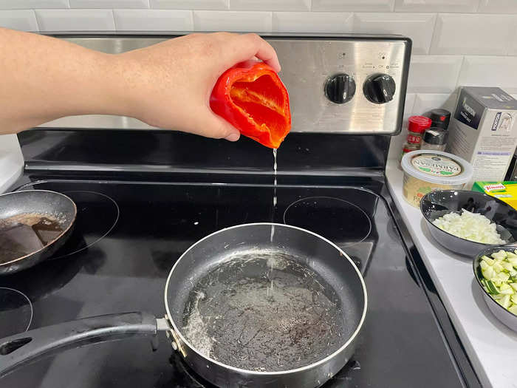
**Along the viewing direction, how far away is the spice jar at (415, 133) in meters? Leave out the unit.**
0.969

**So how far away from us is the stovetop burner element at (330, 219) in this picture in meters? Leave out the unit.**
0.929

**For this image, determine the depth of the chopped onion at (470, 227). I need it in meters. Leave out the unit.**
0.829

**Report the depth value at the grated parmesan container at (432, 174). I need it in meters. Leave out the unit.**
0.904

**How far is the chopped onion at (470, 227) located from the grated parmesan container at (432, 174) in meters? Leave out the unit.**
0.117

